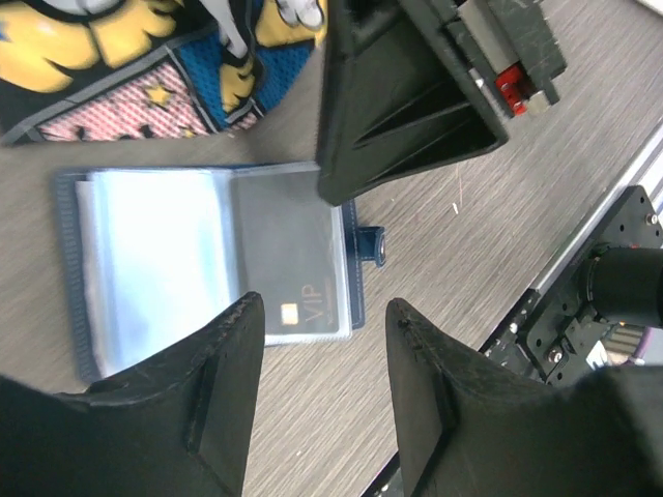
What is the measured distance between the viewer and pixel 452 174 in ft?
1.04

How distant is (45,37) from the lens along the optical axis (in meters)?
0.19

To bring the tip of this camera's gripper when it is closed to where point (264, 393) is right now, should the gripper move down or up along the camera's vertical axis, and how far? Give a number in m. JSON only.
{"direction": "down", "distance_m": 0.065}

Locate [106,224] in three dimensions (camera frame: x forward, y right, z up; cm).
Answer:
(20.4, -10.4, 1.1)

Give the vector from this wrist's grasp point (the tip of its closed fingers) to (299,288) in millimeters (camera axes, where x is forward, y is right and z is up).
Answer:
(83, -14, -2)

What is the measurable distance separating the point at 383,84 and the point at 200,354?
103 millimetres

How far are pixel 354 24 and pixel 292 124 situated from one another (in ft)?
0.45

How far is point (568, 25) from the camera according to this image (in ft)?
1.21

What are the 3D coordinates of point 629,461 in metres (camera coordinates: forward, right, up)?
(0.033, 0.022, -0.016)

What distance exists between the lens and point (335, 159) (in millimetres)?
172

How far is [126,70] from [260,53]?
0.07m

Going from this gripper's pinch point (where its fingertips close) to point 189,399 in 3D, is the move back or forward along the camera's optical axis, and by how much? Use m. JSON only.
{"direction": "back", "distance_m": 0.079}

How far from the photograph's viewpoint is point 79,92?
0.20m

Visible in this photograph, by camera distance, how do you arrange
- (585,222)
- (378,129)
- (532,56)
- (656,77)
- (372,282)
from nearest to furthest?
(532,56), (378,129), (372,282), (585,222), (656,77)

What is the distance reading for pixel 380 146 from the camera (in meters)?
0.17

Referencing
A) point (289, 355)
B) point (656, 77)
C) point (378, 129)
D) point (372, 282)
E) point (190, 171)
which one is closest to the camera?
point (378, 129)

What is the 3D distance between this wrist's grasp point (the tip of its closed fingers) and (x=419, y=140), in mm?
72

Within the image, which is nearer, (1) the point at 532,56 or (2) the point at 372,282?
(1) the point at 532,56

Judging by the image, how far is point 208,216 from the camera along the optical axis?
0.23 metres

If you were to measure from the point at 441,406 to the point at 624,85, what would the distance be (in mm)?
451

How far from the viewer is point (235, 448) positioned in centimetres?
10.3

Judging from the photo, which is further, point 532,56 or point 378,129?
point 378,129

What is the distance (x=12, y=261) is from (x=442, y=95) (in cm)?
19.7

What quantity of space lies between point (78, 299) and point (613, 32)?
470 millimetres

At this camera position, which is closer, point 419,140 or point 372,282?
point 419,140

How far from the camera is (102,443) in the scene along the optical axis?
0.161ft

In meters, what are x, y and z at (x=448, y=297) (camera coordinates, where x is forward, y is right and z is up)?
(0.318, 0.083, -0.035)
